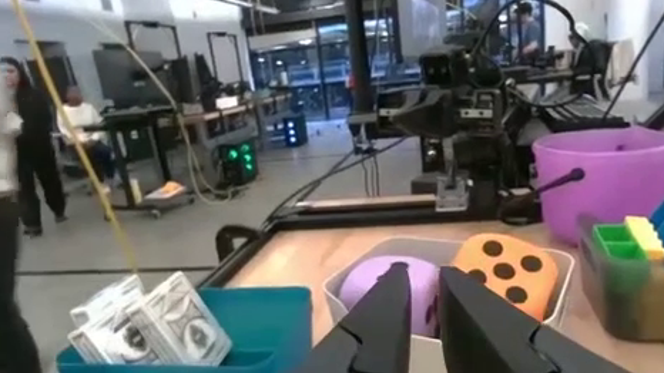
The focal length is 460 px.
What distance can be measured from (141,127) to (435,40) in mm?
3857

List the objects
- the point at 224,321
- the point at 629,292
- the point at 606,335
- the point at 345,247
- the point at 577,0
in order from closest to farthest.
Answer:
the point at 629,292
the point at 606,335
the point at 224,321
the point at 345,247
the point at 577,0

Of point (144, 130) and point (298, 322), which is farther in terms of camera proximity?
point (144, 130)

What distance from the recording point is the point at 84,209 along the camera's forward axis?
4.942 meters

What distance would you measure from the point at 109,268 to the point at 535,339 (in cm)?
359.9

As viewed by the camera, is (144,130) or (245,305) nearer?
(245,305)

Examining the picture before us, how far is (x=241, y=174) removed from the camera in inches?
197.70

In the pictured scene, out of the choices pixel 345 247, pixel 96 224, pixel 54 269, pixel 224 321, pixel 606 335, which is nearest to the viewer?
pixel 606 335

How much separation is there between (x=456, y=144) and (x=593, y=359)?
27.45 inches

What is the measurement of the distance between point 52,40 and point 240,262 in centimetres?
560.7

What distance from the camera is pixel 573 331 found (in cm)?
40.9

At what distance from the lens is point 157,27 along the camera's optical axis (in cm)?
532.1

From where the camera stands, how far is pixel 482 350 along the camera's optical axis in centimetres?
7.1

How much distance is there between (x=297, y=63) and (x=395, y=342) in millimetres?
5699

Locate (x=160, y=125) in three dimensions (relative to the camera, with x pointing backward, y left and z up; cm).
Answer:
(-464.6, 164.5, 58.1)

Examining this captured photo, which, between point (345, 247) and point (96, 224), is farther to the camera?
point (96, 224)

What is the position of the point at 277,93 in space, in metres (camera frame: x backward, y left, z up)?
(-5.604, 0.636, 1.103)

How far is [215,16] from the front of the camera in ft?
18.332

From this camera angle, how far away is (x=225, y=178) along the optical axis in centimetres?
491.0

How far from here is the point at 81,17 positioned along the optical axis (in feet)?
17.382

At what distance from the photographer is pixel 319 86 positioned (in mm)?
5573

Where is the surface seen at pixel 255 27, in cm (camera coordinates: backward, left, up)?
(-563.0, 88.8, 187.9)

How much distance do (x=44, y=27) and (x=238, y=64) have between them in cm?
199.1
